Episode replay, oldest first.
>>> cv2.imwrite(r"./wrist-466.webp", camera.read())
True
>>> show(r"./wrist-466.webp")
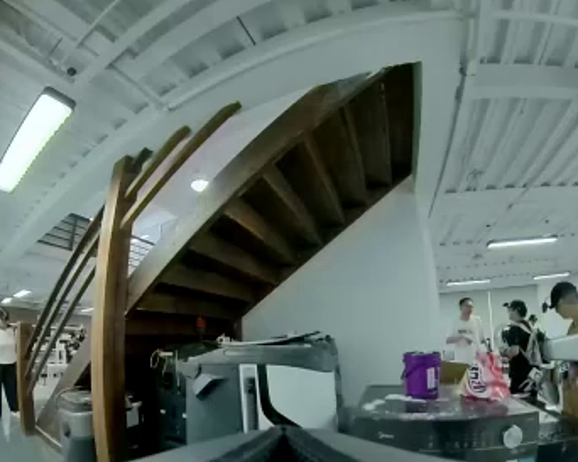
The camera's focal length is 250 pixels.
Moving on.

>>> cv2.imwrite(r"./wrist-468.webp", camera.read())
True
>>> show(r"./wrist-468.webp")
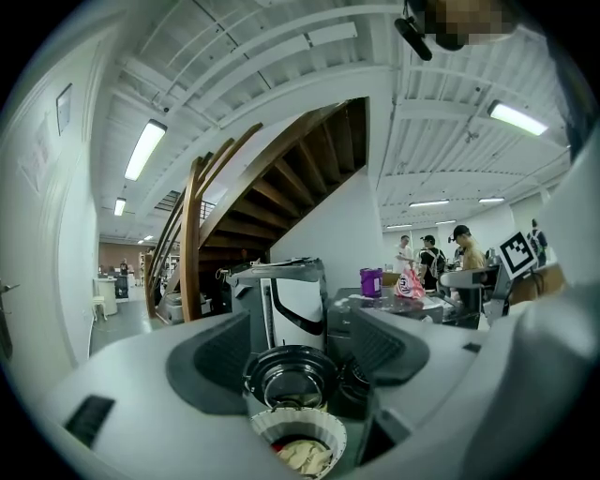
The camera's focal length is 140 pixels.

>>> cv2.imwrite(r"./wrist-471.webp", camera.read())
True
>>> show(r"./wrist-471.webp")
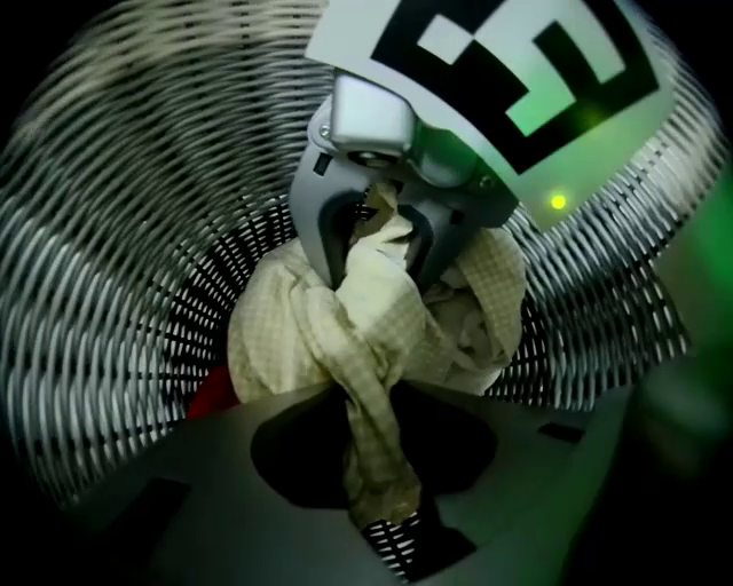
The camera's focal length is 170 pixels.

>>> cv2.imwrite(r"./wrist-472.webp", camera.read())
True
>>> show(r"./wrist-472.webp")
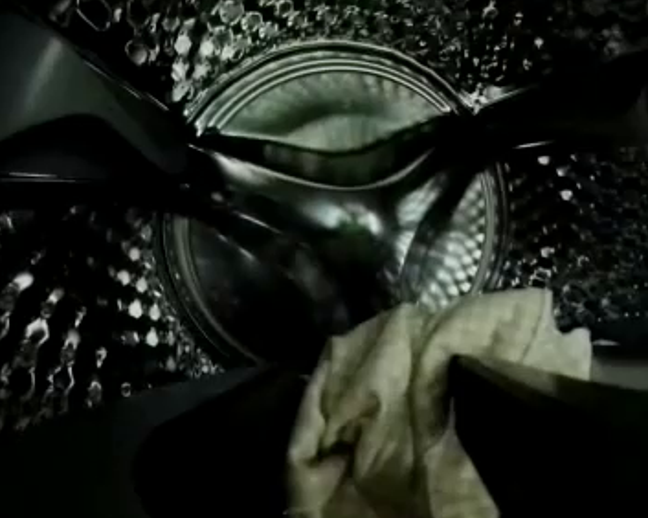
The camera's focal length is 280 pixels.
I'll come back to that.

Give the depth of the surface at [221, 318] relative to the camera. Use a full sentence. Measured from the camera, the surface at [221, 318] is 38 centimetres away.
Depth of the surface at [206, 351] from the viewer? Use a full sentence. The surface at [206, 351] is at a depth of 38 centimetres.
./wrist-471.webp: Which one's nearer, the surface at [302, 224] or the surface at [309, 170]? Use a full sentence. Of the surface at [302, 224] and the surface at [309, 170], the one in front from the camera's view is the surface at [309, 170].
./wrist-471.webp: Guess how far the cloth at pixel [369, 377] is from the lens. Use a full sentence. Seen from the camera, the cloth at pixel [369, 377] lies at a depth of 9 centimetres.
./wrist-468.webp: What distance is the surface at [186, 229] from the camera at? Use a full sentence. The z-distance from the camera to the surface at [186, 229] is 120 centimetres.
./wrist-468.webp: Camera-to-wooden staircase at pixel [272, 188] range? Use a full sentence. From where the picture was taken, the wooden staircase at pixel [272, 188] is about 143 centimetres away.
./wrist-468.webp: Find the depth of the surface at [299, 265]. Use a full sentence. The surface at [299, 265] is at a depth of 103 centimetres.
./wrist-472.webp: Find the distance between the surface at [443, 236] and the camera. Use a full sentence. The range from the camera to the surface at [443, 236] is 40 centimetres.
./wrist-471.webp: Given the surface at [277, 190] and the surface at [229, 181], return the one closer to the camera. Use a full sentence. Between the surface at [277, 190] and the surface at [229, 181], the one closer to the camera is the surface at [229, 181].
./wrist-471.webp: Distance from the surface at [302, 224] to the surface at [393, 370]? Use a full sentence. From the surface at [393, 370] to the surface at [302, 224] it is 11 centimetres.
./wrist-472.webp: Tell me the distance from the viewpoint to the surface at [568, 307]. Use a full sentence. The picture puts the surface at [568, 307] at a depth of 29 centimetres.
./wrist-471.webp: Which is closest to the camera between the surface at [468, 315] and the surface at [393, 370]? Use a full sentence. Between the surface at [468, 315] and the surface at [393, 370], the lens is nearest to the surface at [393, 370].
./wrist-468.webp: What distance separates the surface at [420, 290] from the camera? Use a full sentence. The camera sees the surface at [420, 290] at a depth of 60 centimetres.
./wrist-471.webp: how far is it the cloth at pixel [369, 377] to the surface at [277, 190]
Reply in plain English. Straight-line distance, the cloth at pixel [369, 377] to the surface at [277, 190]: 18 centimetres.
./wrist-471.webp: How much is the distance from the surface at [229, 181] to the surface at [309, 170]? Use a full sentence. The actual distance between the surface at [229, 181] and the surface at [309, 170] is close to 10 centimetres.
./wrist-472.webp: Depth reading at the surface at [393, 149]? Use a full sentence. From where the picture was taken, the surface at [393, 149] is about 36 centimetres away.
